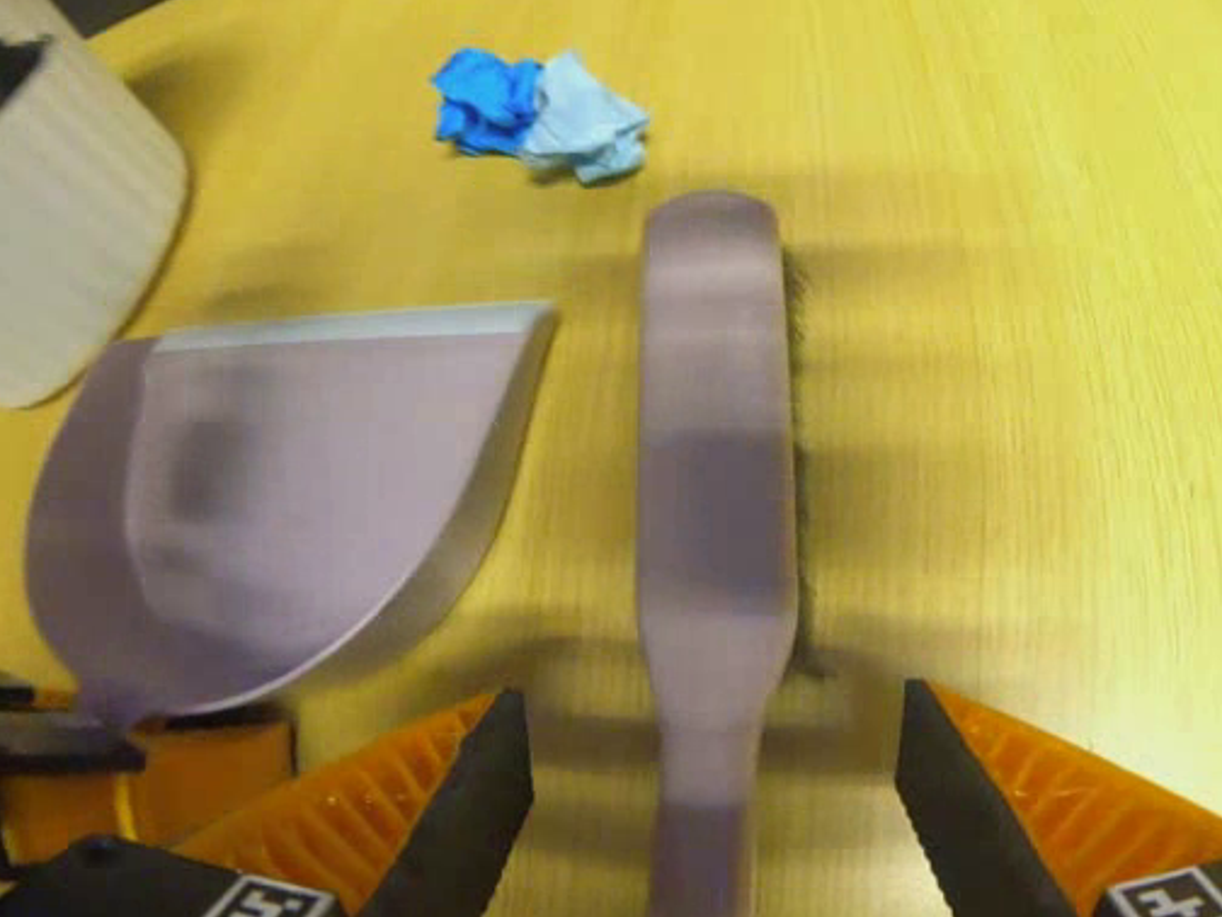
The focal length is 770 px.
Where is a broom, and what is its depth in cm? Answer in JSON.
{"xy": [711, 503], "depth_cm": 15.8}
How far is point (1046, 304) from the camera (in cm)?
21.1
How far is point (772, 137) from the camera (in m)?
0.252
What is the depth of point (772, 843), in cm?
16.8
